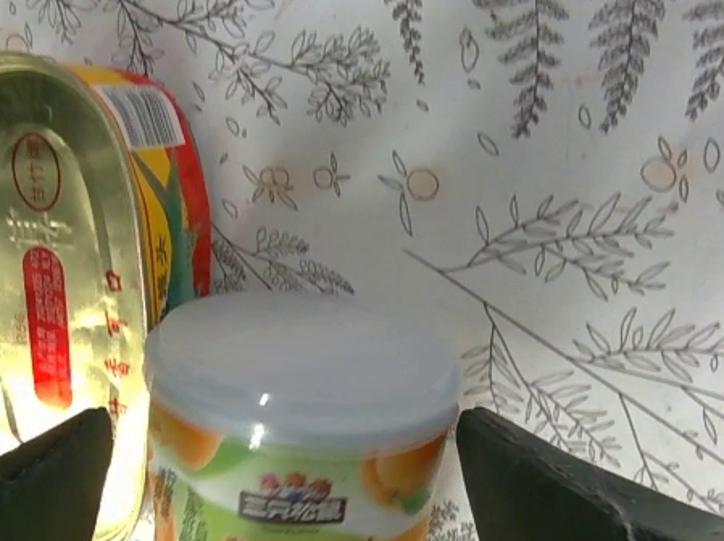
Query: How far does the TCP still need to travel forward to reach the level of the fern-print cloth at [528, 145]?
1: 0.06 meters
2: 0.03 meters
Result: 1
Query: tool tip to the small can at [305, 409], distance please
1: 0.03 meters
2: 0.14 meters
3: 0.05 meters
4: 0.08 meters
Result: 1
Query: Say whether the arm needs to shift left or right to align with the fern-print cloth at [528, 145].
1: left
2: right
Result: 2
